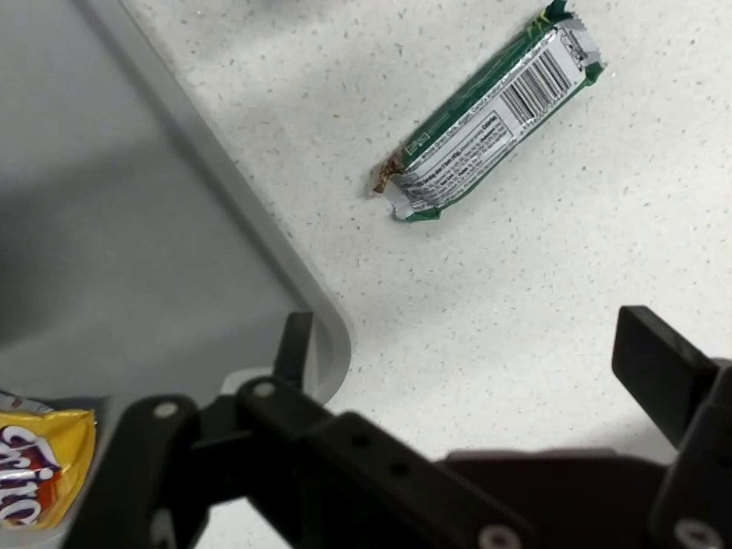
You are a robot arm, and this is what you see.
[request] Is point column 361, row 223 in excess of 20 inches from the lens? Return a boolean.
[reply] False
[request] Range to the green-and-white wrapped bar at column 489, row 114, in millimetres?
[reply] Roughly 280 millimetres.
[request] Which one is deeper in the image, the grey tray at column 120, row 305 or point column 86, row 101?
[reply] The grey tray at column 120, row 305.
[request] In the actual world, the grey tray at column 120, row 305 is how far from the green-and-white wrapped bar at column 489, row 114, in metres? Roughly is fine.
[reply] Roughly 0.23 metres.
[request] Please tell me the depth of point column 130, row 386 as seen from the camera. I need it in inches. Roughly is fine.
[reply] Roughly 14 inches.
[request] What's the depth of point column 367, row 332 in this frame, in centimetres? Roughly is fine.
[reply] Roughly 36 centimetres.
